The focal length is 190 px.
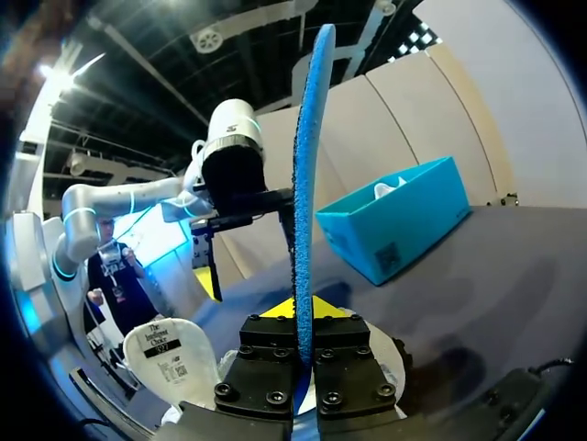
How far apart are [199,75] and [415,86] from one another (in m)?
4.106

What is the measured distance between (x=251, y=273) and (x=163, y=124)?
454.2cm

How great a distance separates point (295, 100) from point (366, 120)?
402.8cm

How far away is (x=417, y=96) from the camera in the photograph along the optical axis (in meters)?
1.354

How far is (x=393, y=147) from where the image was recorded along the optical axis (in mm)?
1639

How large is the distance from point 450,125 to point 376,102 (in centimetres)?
80.2

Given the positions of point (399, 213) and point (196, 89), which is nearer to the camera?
point (399, 213)

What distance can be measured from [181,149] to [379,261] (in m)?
6.375

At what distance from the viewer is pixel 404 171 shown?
515 millimetres

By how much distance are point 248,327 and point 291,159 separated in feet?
5.724

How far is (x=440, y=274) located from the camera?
0.242 meters

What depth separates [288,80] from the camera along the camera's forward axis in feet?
13.935

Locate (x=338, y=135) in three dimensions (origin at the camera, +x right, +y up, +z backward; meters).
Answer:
(0.320, 0.881, -1.723)

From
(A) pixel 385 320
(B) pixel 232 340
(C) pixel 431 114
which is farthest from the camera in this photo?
(C) pixel 431 114

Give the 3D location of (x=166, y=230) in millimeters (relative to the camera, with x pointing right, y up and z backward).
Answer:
(-1510, -45, -1697)

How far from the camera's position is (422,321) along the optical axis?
186 mm

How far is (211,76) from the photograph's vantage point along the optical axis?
2.969 meters

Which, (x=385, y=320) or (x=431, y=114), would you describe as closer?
(x=385, y=320)

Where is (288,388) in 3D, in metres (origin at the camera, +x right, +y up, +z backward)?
(-0.006, -0.053, -0.047)

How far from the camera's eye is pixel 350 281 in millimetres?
390

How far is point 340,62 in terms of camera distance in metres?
3.707

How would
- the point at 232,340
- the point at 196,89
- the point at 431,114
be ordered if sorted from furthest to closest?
the point at 196,89, the point at 431,114, the point at 232,340

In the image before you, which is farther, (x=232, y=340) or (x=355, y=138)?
(x=355, y=138)
